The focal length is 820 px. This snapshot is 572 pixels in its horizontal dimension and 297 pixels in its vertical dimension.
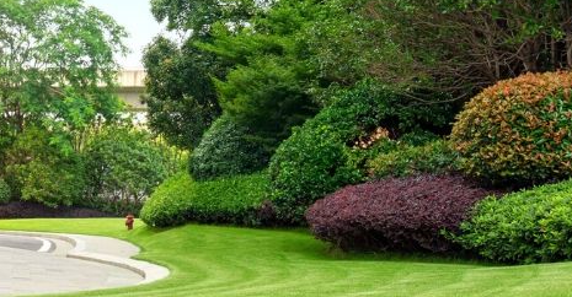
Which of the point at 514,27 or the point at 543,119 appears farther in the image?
the point at 514,27

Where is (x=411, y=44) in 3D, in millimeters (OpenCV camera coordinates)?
(2373, -1998, 16091)

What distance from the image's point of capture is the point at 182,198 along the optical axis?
70.6ft

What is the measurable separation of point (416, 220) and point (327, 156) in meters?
4.15

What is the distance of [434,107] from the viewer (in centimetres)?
1824

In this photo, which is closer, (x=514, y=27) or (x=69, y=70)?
(x=514, y=27)

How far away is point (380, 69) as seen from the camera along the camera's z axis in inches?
638

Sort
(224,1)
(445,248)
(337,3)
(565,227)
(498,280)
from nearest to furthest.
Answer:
(498,280), (565,227), (445,248), (337,3), (224,1)

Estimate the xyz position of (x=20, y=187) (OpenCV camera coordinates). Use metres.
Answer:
(-12.56, 1.88, 38.01)

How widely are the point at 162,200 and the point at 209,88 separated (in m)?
8.11

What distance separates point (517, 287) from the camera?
24.6 ft

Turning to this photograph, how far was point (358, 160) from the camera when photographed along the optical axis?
16.9 metres

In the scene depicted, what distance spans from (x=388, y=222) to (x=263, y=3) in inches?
639

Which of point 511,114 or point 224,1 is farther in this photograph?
point 224,1

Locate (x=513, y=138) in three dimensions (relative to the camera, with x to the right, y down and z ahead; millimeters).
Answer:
(3375, -175, 12925)

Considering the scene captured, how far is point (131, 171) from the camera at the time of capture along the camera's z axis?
40.4m

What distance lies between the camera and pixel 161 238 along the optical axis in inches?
758

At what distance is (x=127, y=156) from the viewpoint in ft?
133

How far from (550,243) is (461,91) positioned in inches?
269

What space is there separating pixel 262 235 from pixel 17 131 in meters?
24.3

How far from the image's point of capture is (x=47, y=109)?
1451 inches

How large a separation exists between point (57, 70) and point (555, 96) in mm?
28230

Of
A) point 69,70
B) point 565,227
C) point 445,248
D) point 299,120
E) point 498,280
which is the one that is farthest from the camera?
point 69,70
